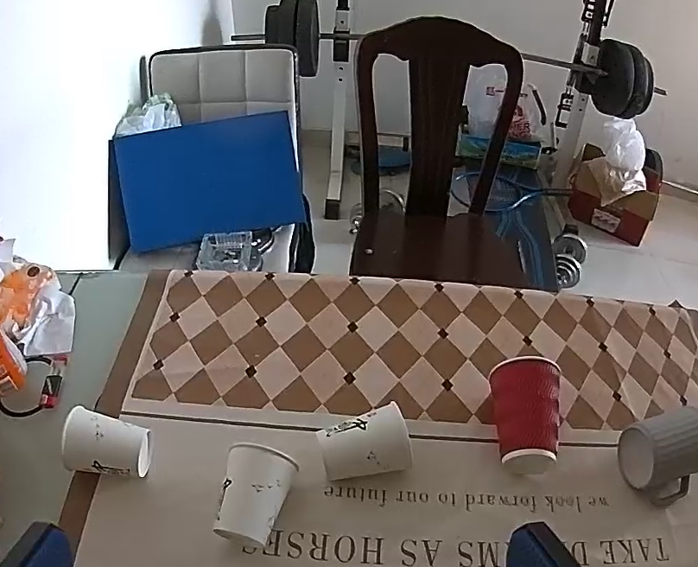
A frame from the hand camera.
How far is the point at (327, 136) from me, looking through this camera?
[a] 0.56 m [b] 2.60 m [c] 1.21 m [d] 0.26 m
[b]
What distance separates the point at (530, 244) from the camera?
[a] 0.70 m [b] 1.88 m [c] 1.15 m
[b]
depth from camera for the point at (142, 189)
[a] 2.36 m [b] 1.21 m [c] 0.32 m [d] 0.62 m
[b]
